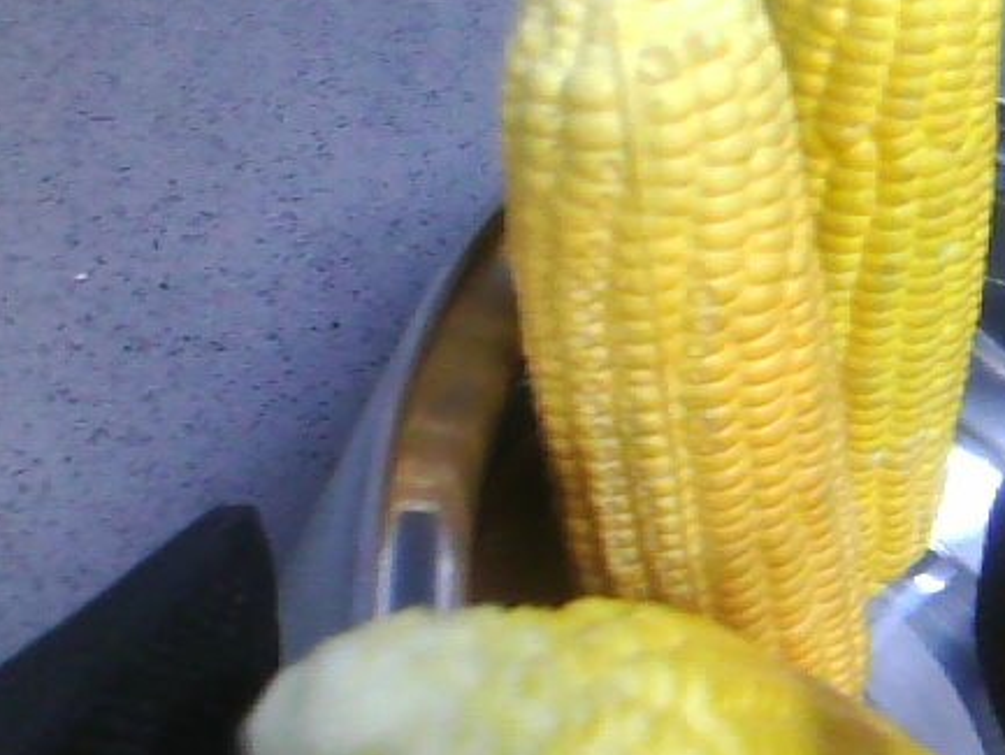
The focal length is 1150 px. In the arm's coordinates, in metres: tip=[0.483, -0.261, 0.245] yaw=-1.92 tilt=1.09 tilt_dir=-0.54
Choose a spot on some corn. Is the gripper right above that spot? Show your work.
Corn: at (595, 739)
Going straight down, the gripper lands: below the image
Error right in the image ≈ -0.008 m
Error up in the image ≈ -0.022 m (measured parallel to the ground, though from here the point appears above the landing spot)
Image right, in the arm's axes = (cos(yaw), sin(yaw)) = (cos(-1.92), sin(-1.92)) = (-0.342, -0.940)
Image up, in the arm's axes = (-sin(yaw), cos(yaw)) = (0.940, -0.342)
Move = error right · image right + error up · image up = -0.008 · (-0.342, -0.940) + (-0.022) · (0.940, -0.342) = (-0.018, 0.015) m
Goal = tip + move = (0.483, -0.261) + (-0.018, 0.015) = (0.465, -0.246) m
Distance to move = √((-0.018)² + 0.015²) = 0.023 m
Lined up (within 0.02 m)? 0.023 ≥ 0.02, so no
